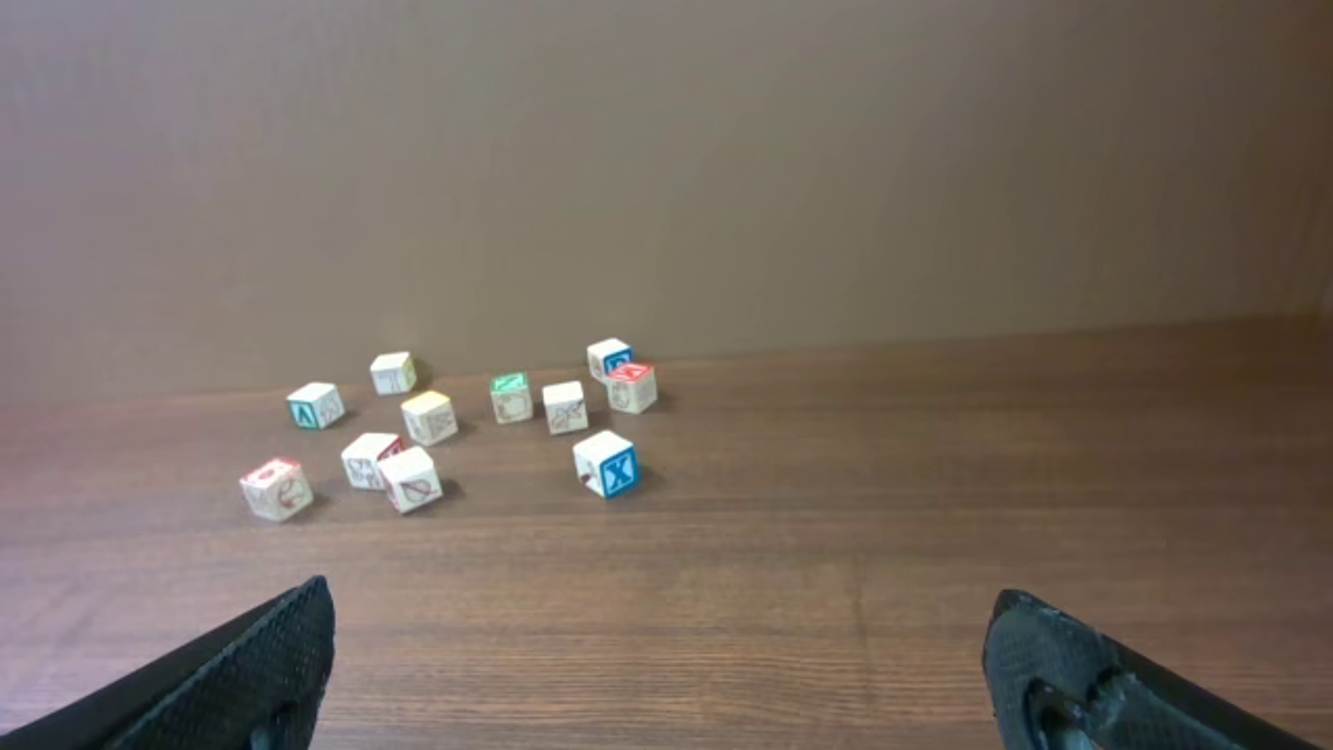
**Question:** Is the block at (605, 455) more than 20mm in width?
A: Yes
B: No
**Answer:** A

**Question:** For a robot that picked up the cube at (313, 403), which way would it carry it to reach the block at (605, 455), left or right in the frame?
A: right
B: left
**Answer:** A

